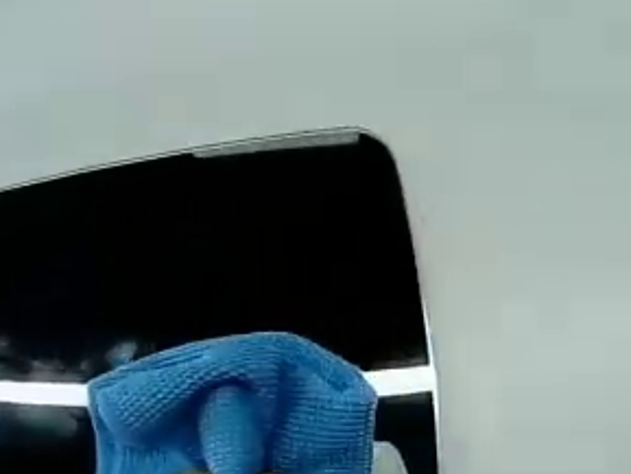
Is the spot at pixel column 57, row 416 in excess of 7cm from the lens? Reply YES or NO.
YES
Tell me the distance between the camera and the spot at pixel column 254, row 435. Answer in centimetres.
Roughly 10cm
Tell me the distance between the camera and the blue cleaning cloth seen at column 228, row 418. Answer in centimetres.
Roughly 10cm
Is the separation between the spot at pixel column 483, row 105 and the camera under 32cm? Reply YES or NO.
YES
Given the spot at pixel column 267, row 1 and the spot at pixel column 407, row 221, return the one closer to the camera.
The spot at pixel column 407, row 221
Give me the depth of the spot at pixel column 337, row 20. Answer in centimetres.
Roughly 23cm
Give me the range from the camera to the spot at pixel column 411, row 409. Answer in centimetres.
Roughly 13cm
Calculate the distance from the spot at pixel column 267, row 1 to the blue cleaning cloth seen at column 228, row 418. Answer in centimetres.
Roughly 23cm
